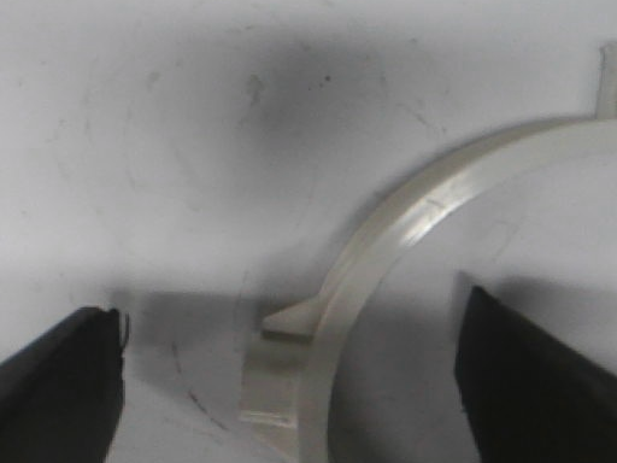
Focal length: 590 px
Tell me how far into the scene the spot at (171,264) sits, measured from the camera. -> Roughly 0.130 metres from the viewpoint.
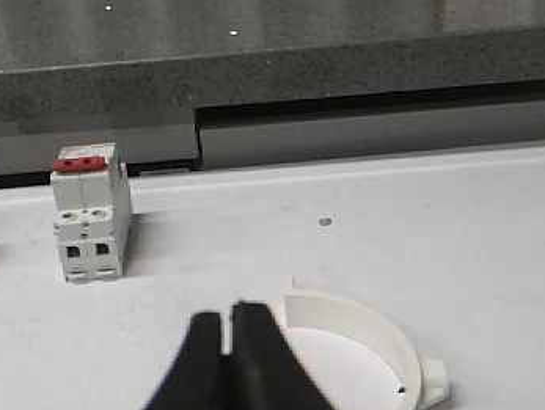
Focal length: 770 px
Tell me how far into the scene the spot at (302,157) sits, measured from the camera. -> Roughly 0.601 metres from the viewpoint.
